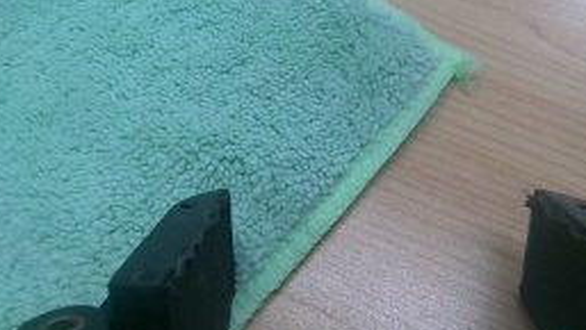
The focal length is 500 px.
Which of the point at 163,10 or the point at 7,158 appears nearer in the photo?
the point at 7,158

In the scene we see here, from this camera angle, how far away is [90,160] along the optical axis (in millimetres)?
106

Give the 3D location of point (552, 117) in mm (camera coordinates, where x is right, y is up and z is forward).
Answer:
(66, 12, 121)

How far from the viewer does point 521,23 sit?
0.137m

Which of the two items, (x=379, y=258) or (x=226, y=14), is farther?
(x=226, y=14)

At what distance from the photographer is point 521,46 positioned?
5.25 inches

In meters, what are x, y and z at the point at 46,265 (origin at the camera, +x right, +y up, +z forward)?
(-0.046, -0.019, 0.095)

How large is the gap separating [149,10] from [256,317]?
0.083 metres

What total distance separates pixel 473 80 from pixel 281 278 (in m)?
0.073

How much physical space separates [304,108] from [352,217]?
0.027 metres

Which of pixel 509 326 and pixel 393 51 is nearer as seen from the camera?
pixel 509 326

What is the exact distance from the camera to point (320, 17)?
5.08 inches

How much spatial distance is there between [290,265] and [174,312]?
0.123ft

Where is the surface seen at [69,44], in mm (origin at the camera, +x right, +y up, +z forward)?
(-54, 29, 128)

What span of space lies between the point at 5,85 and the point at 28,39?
0.016m

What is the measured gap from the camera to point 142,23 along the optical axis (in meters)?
0.131

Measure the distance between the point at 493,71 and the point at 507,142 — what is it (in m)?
0.022

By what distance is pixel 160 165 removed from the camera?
0.105m

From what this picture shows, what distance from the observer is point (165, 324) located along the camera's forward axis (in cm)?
6.4

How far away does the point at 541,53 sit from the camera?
132 mm

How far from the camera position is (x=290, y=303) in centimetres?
10.4
